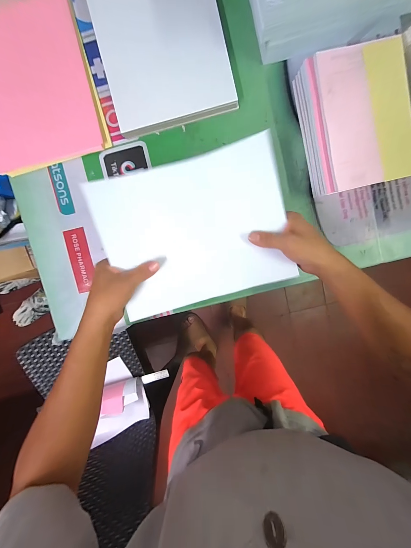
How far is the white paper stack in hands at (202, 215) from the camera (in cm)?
33.8
